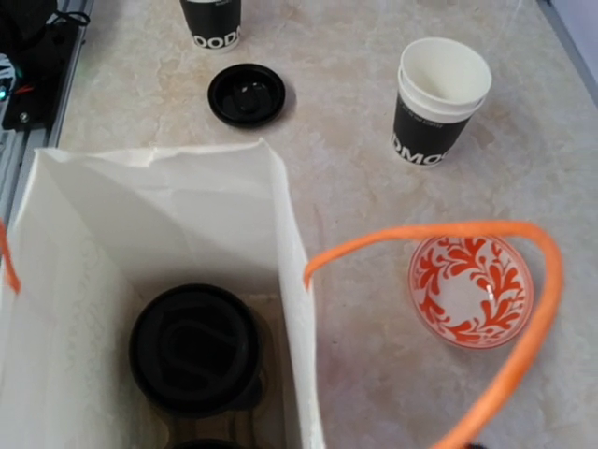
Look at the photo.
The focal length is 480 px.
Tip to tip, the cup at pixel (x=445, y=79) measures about 12.9 centimetres.
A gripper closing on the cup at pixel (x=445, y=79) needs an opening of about 7.9 centimetres.
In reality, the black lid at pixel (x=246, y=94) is 8.9 centimetres wide.
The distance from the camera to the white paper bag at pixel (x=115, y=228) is 26.9 centimetres.
